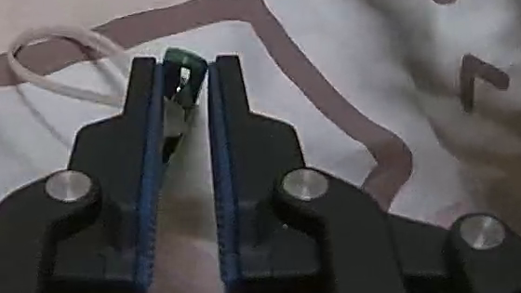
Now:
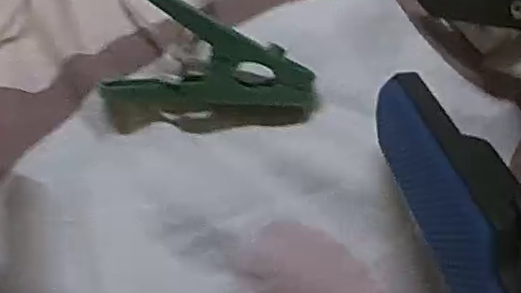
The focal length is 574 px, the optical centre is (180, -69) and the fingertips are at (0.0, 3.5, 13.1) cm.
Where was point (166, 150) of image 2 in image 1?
[51, 157]
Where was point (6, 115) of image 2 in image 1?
out of view
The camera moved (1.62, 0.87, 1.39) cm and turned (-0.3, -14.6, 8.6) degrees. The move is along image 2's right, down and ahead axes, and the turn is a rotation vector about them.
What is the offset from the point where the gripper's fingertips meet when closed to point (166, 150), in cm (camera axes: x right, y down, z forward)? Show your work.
Match in image 1: (51, 157)
Lens distortion: too large to triangulate
Estimated depth ≈ 13.2 cm
Right of the camera ≈ -0.3 cm
Down from the camera ≈ 5.3 cm
Offset = (right, down, depth) - fingertips = (-0.3, 5.3, 13.2) - (0.0, 3.5, 13.1) = (-0.3, 1.8, 0.1) cm
Between the fingers? no
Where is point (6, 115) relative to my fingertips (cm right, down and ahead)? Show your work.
Match in image 1: out of view, so can't triangulate
Estimated depth ≈ 14.1 cm
Right of the camera ≈ -4.6 cm
Down from the camera ≈ 4.9 cm
Offset = (right, down, depth) - fingertips = (-4.6, 4.9, 14.1) - (0.0, 3.5, 13.1) = (-4.6, 1.4, 1.0) cm
Between the fingers? maybe
